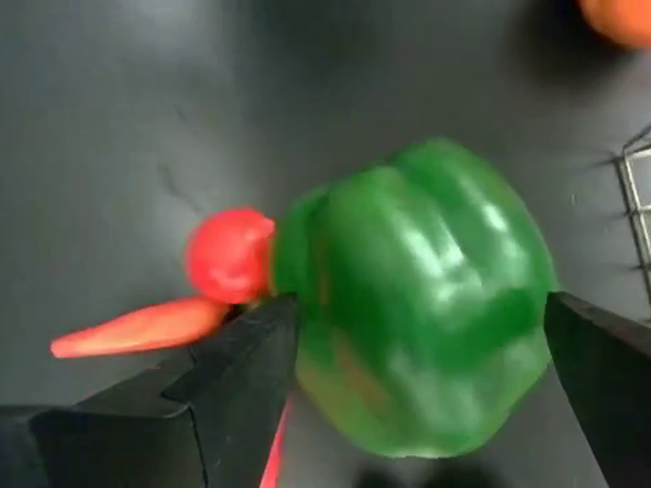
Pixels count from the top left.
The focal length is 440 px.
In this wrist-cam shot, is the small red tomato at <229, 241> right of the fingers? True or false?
false
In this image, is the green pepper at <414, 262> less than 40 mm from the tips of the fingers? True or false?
true
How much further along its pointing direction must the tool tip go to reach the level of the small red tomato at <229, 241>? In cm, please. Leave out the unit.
3.6
